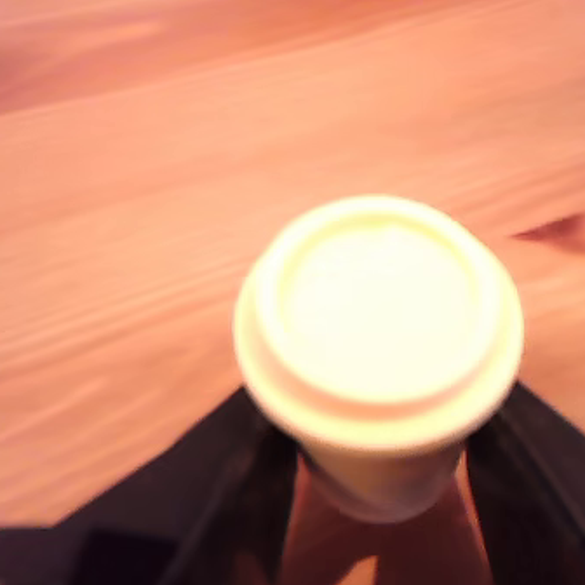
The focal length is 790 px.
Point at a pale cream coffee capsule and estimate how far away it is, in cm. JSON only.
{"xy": [380, 324], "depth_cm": 8.8}
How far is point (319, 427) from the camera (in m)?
0.082
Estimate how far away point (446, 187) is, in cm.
19.6
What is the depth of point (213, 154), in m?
0.207
